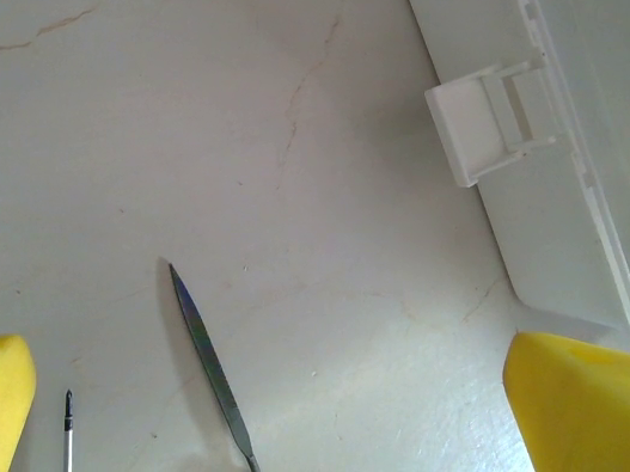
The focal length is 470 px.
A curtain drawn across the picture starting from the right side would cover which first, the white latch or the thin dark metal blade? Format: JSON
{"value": "the white latch"}

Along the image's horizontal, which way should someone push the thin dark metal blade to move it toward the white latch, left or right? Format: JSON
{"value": "right"}

